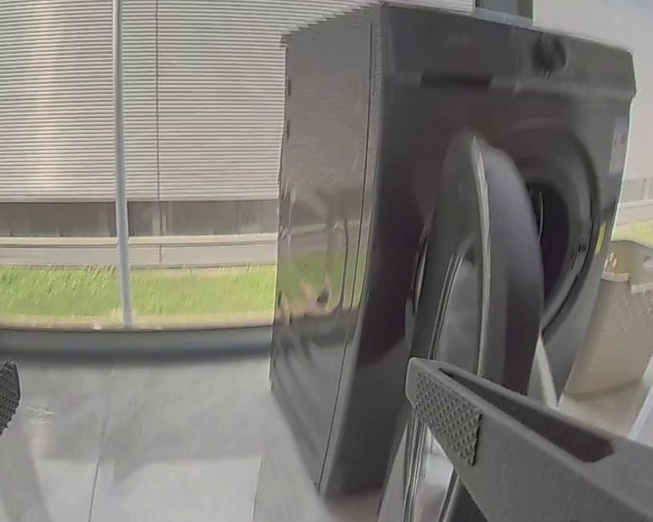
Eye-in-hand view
> What distance is there between the point at column 416, row 46 and the point at column 132, row 463? I need it in centimeters.
90.9cm
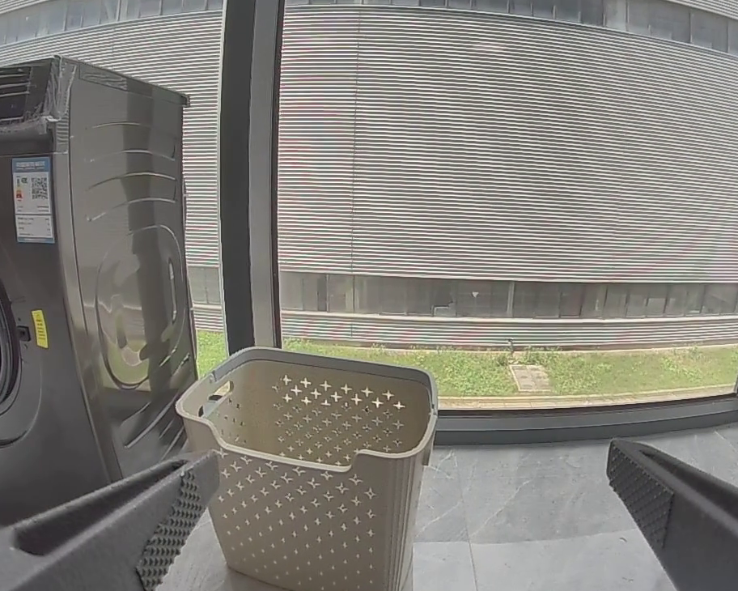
> What distance is there between the point at column 388, row 539 and the point at column 540, row 575? I need it in centimeters.
34.5cm
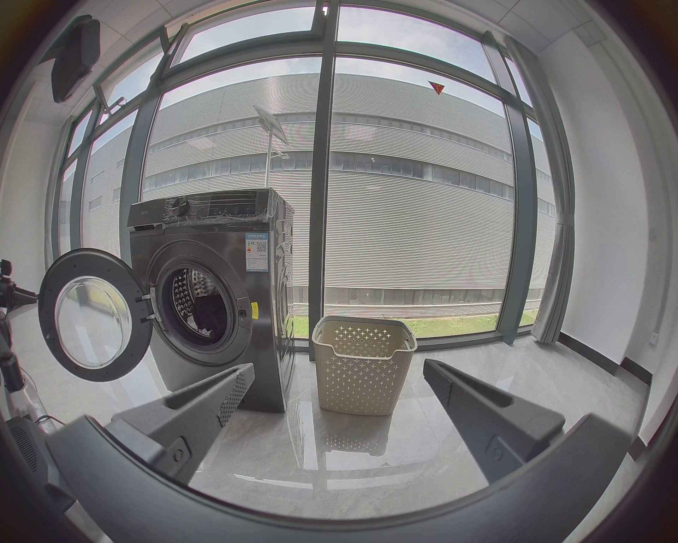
> What distance is there between the point at column 191, row 275 and the point at column 343, row 233? I need it in centimeters.
77.3cm
